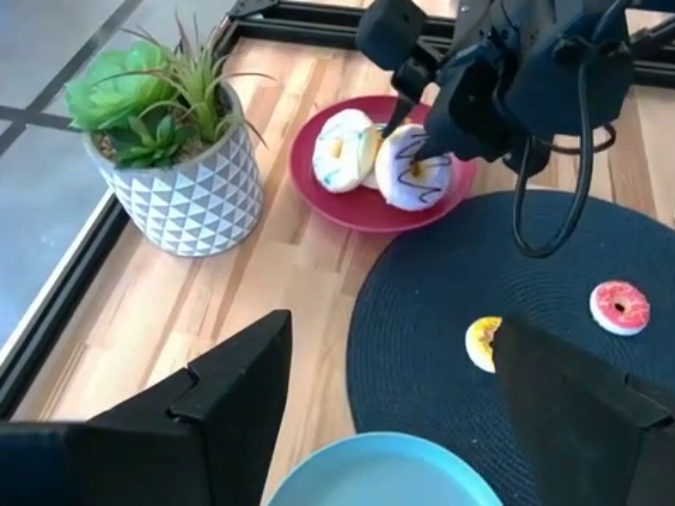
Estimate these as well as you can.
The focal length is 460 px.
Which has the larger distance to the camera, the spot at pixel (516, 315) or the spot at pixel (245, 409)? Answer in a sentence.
The spot at pixel (516, 315) is the more distant one.

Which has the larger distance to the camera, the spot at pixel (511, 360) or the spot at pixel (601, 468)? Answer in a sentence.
The spot at pixel (511, 360) is the more distant one.

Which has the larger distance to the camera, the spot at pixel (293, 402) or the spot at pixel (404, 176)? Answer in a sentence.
The spot at pixel (404, 176) is the more distant one.

